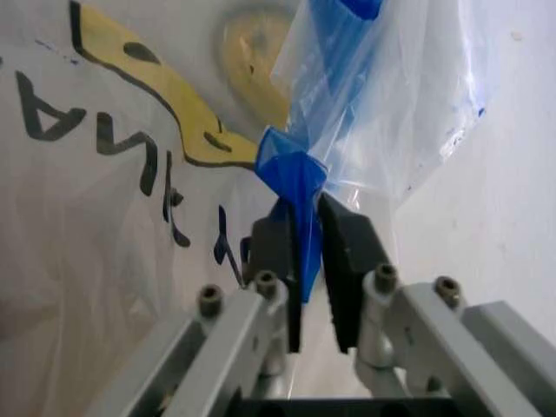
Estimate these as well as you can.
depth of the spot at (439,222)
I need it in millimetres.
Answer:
I'd say 255mm.
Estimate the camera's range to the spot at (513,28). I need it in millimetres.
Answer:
That's 202mm.
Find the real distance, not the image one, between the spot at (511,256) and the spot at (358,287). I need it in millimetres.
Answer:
Approximately 235mm.
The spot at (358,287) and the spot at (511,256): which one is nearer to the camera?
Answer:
That's the spot at (358,287).
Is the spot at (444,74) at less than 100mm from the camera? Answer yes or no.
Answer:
no
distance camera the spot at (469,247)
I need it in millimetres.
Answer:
Looks like 248mm.
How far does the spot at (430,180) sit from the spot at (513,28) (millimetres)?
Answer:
The distance is about 99mm.
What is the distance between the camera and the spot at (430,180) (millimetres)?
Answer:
About 249mm from the camera.
